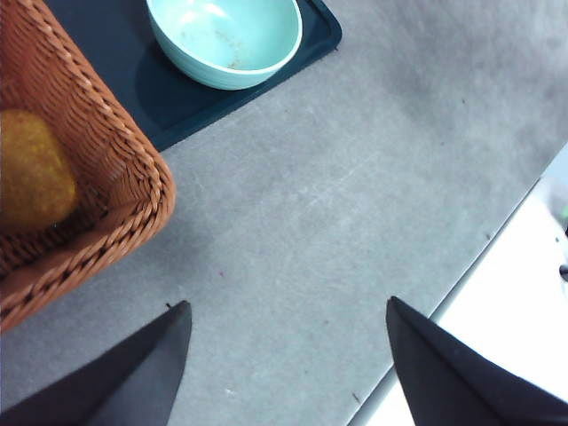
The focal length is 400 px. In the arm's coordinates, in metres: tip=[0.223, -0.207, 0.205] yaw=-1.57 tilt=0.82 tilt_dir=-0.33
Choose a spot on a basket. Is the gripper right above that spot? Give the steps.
Basket: at (48, 79)
Going straight down, the gripper lands at: (207, 354)
Gap right in the image ≈ -0.122 m
Gap up in the image ≈ 0.159 m
Image right, in the arm's axes = (cos(yaw), sin(yaw)) = (cos(-1.57), sin(-1.57)) = (0.001, -1.000)
Image up, in the arm's axes = (-sin(yaw), cos(yaw)) = (1.000, 0.001)
Move = gap right × image right + gap up × image up = -0.122 × (0.001, -1.000) + 0.159 × (1.000, 0.001) = (0.159, 0.122) m
Goal = tip + move = (0.223, -0.207) + (0.159, 0.122) = (0.382, -0.085) m
Distance to move = √(0.159² + 0.122²) = 0.200 m
Lined up (within 0.02 m)? 0.200 ≥ 0.02, so no
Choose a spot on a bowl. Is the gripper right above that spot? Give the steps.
Bowl: at (229, 44)
Going straight down, the gripper lands at: (207, 354)
Gap right in the image ≈ -0.005 m, ignoring height (the point only appears right of the landing spot because of the viewpoint)
Gap up in the image ≈ 0.259 m
Image right, in the arm's axes = (cos(yaw), sin(yaw)) = (cos(-1.57), sin(-1.57)) = (0.001, -1.000)
Image up, in the arm's axes = (-sin(yaw), cos(yaw)) = (1.000, 0.001)
Move = gap right × image right + gap up × image up = -0.005 × (0.001, -1.000) + 0.259 × (1.000, 0.001) = (0.259, 0.005) m
Goal = tip + move = (0.223, -0.207) + (0.259, 0.005) = (0.482, -0.202) m
Distance to move = √(0.259² + 0.005²) = 0.259 m
Lined up (within 0.02 m)? 0.259 ≥ 0.02, so no
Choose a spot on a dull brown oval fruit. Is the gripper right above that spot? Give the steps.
Dull brown oval fruit: at (38, 181)
Going straight down, the gripper lands at: (207, 354)
Gap right in the image ≈ -0.109 m
Gap up in the image ≈ 0.084 m
Image right, in the arm's axes = (cos(yaw), sin(yaw)) = (cos(-1.57), sin(-1.57)) = (0.001, -1.000)
Image up, in the arm's axes = (-sin(yaw), cos(yaw)) = (1.000, 0.001)
Move = gap right × image right + gap up × image up = -0.109 × (0.001, -1.000) + 0.084 × (1.000, 0.001) = (0.084, 0.109) m
Goal = tip + move = (0.223, -0.207) + (0.084, 0.109) = (0.307, -0.098) m
Distance to move = √(0.084² + 0.109²) = 0.138 m
Lined up (within 0.02 m)? 0.138 ≥ 0.02, so no
